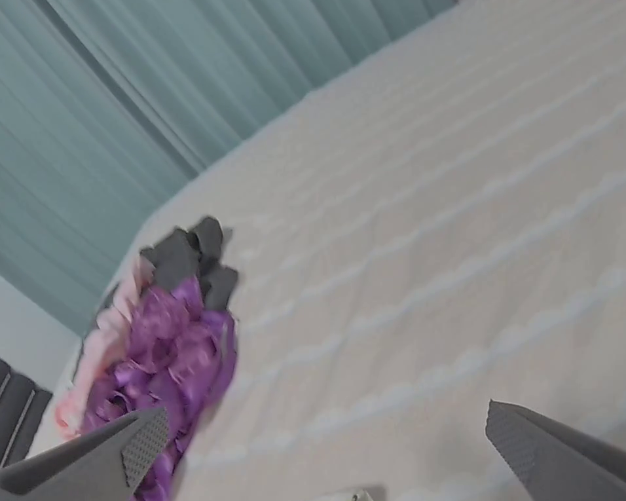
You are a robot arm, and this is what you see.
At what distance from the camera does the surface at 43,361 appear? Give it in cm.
175.4 cm.
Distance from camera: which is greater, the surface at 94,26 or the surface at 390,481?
The surface at 94,26.
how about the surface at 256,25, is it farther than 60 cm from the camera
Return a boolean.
True
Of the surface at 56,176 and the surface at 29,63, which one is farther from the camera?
The surface at 56,176.
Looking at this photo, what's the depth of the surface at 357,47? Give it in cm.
127.8 cm.
